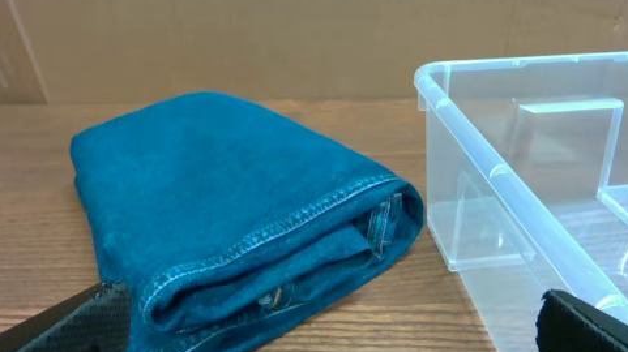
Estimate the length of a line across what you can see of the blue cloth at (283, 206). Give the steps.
Real size ≈ 20.9 cm
Endpoints: (100, 271), (387, 170)
Size in pixels = √((387 - 100)² + (271 - 170)²) = 304 px
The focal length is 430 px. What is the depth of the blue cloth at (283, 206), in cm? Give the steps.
Distance from the camera = focal length · real size / size in pixels = 430 · 20.9 / 304 = 29.6 cm
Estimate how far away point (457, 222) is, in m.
0.290
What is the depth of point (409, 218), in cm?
33.2
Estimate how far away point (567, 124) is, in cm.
34.6
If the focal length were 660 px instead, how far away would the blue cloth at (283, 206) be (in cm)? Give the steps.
Distance from the camera = focal length · real size / size in pixels = 660 · 20.9 / 304 = 45.4 cm
